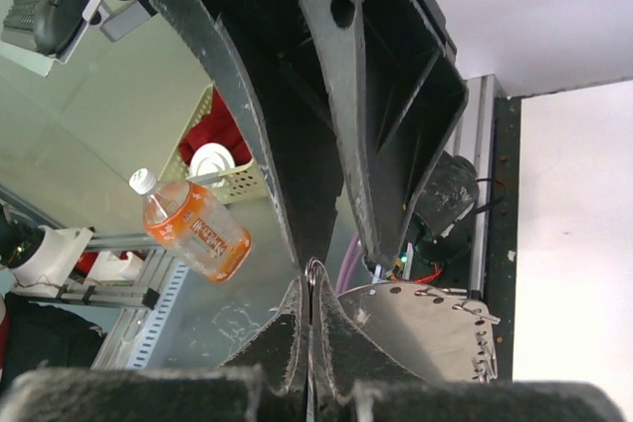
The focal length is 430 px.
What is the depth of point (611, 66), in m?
0.59
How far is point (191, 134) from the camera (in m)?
0.79
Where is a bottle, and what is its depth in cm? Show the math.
Pixel: (190, 223)
Opposite edges: (133, 176), (241, 262)
Span in pixels = sqrt((241 - 133)**2 + (262 - 176)**2) = 138 px
Actual span ~ 19.6 cm
Depth = focal length * actual span / span in pixels = 430 * 19.6 / 138 = 61.1 cm
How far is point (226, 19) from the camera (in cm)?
15.2
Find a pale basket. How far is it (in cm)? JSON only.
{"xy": [237, 184], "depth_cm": 71.1}
